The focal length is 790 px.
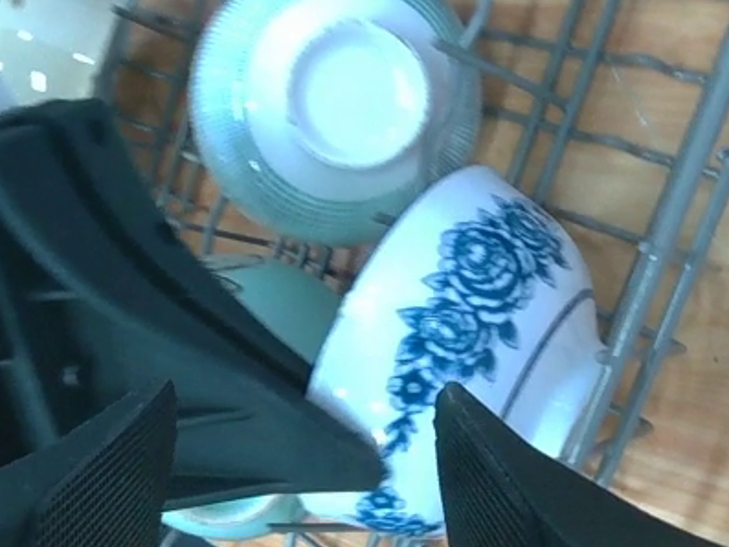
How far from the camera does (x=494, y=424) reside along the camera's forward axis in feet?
0.385

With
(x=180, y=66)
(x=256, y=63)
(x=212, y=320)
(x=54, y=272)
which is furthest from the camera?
(x=180, y=66)

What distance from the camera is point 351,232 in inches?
11.37

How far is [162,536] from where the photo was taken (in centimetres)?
41.4

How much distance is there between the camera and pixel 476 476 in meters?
0.101

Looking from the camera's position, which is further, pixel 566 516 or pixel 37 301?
pixel 37 301

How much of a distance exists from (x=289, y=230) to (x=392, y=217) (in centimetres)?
3.8

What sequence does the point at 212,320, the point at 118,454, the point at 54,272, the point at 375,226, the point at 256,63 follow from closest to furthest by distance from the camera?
the point at 118,454, the point at 54,272, the point at 212,320, the point at 256,63, the point at 375,226

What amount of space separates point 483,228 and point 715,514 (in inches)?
5.50

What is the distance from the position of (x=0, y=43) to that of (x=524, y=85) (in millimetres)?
234

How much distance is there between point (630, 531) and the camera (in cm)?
7.9

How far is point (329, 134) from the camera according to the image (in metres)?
0.258

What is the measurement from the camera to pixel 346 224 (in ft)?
0.936

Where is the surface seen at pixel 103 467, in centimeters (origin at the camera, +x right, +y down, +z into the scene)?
(-3.4, 2.5, 10.0)

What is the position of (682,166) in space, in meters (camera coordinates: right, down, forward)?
(0.074, -0.025, 0.189)

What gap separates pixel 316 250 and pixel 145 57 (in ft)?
0.535

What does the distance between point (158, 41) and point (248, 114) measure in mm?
194

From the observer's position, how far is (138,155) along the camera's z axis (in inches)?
17.23

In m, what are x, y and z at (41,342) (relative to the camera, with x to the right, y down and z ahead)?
(-0.078, 0.017, 0.187)

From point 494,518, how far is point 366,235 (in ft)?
0.674

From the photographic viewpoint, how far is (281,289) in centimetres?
30.0

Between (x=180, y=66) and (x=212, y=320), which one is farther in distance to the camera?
(x=180, y=66)
